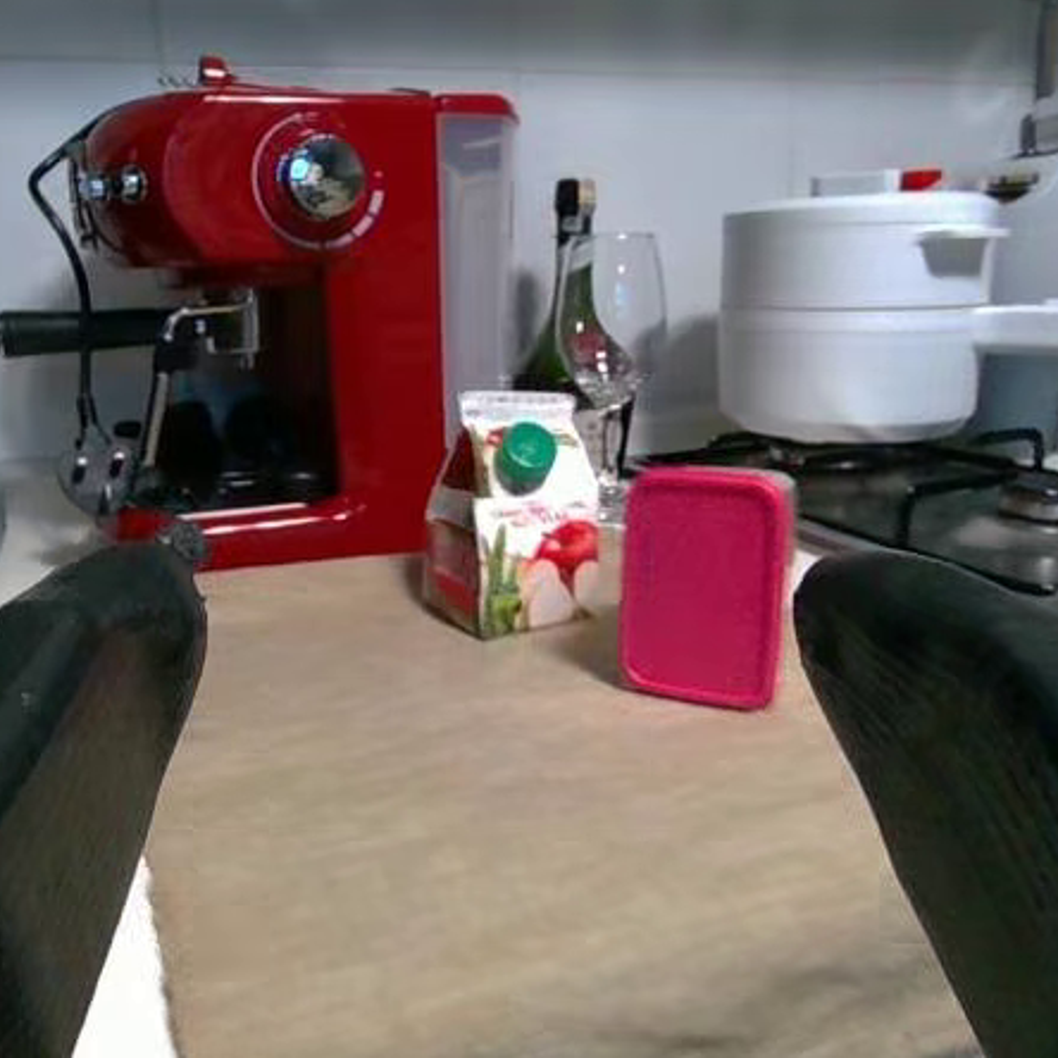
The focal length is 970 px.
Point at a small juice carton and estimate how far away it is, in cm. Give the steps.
Pixel: (499, 513)
Opposite edges: (507, 631), (521, 393)
Size in pixels = sqrt((521 - 507)**2 + (631 - 393)**2) = 238 px
Physical size ~ 12.0 cm
Distance from the camera = focal length * physical size / size in pixels = 970 * 12.0 / 238 = 48.9 cm
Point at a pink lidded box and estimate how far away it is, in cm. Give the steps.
Pixel: (706, 584)
Opposite edges: (699, 705), (712, 467)
Size in pixels = sqrt((712 - 699)**2 + (705 - 467)**2) = 238 px
Physical size ~ 9.6 cm
Distance from the camera = focal length * physical size / size in pixels = 970 * 9.6 / 238 = 39.1 cm
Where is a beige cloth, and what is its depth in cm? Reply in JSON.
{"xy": [446, 799], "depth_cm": 32.8}
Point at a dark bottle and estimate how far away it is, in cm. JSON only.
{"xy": [565, 299], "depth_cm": 75.0}
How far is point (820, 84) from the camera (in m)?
0.91
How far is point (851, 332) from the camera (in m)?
0.67
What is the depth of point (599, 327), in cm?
72.0
